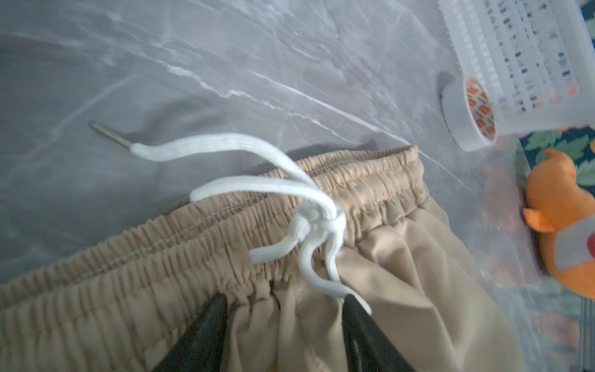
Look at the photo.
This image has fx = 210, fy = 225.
### Does the direction the gripper faces take it within 4.5 centimetres of the white drawstring @ <319, 221>?
Yes

### You're trying to reach the beige cloth @ <100, 312>. Move left or right?
Left

### how much further forward from the gripper tips to the white drawstring @ <319, 221>
2.4 centimetres

